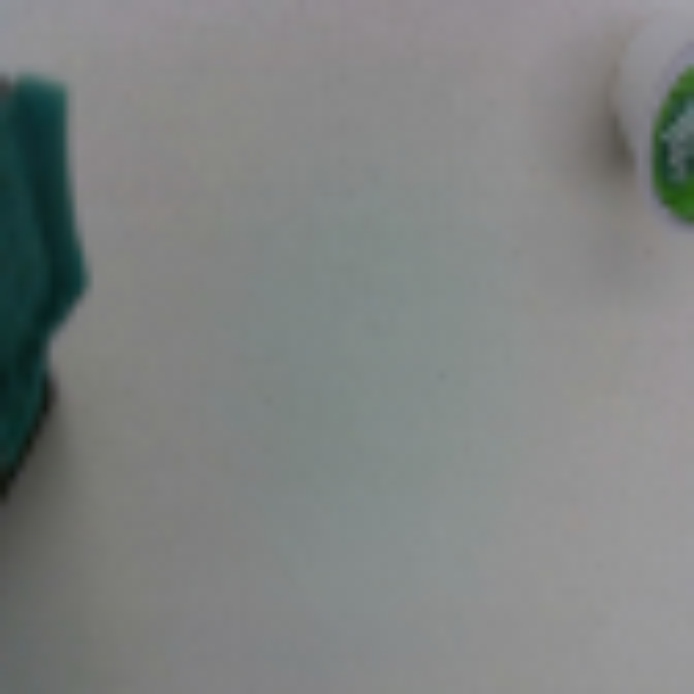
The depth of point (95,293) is 0.296 metres.
